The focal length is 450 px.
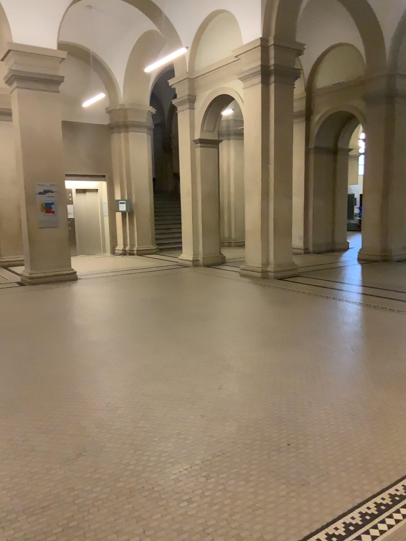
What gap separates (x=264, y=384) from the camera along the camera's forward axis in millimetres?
3832

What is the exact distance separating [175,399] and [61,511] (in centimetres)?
140

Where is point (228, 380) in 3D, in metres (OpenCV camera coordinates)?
(0.23, 1.02, 3.95)

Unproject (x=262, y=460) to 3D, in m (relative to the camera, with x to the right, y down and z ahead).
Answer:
(0.36, 1.18, 2.70)

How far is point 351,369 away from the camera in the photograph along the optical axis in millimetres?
4105

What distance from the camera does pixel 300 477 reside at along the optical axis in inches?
99.6

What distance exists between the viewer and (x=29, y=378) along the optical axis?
13.3 feet

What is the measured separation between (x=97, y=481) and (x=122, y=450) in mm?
335

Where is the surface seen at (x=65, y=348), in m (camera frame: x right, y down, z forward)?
(-1.48, 0.91, 4.85)

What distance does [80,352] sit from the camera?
4.71m

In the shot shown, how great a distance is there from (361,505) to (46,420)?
2173 mm

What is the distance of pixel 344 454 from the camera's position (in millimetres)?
2752

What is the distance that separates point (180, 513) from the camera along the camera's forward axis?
2.26 m

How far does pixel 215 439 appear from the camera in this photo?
2.96m

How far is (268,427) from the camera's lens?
3.11 m
